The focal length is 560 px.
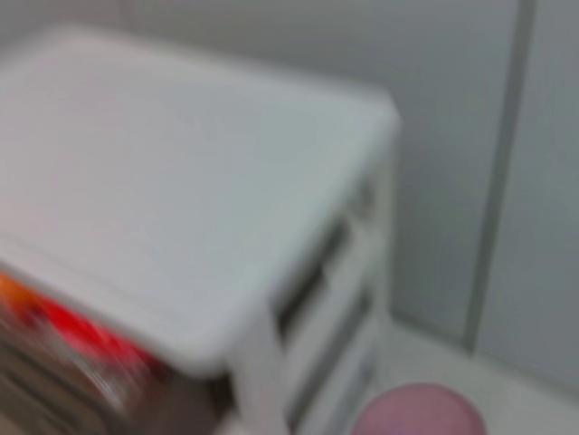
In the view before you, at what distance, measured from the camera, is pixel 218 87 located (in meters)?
0.428

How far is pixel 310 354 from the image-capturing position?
0.425 metres

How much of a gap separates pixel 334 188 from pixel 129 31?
365 mm

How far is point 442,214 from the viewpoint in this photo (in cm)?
50.3

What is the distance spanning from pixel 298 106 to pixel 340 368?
0.839ft

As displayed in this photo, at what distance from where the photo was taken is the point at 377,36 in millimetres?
440

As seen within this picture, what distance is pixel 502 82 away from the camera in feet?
1.329

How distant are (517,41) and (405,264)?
0.812 ft

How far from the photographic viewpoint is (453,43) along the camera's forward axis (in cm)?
40.8

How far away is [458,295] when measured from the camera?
1.786 ft

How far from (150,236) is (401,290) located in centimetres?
33.1

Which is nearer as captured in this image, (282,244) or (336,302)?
(282,244)

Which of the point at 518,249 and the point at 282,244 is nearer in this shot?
the point at 282,244

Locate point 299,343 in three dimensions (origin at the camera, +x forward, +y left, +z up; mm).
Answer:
(409, -18, -96)

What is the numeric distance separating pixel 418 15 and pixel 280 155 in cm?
14.9

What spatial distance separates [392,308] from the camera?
605mm

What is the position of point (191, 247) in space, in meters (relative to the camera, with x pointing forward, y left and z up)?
(0.328, 0.049, -0.021)

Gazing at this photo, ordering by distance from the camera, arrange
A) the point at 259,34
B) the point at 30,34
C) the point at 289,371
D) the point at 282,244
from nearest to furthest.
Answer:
the point at 282,244
the point at 289,371
the point at 259,34
the point at 30,34

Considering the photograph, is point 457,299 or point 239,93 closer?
point 239,93

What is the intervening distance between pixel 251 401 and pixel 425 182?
0.824ft

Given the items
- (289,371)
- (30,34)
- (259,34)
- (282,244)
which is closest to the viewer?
(282,244)

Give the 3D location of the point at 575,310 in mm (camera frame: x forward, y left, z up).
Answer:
(484, -257, -84)

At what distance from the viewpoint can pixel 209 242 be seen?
1.083 feet
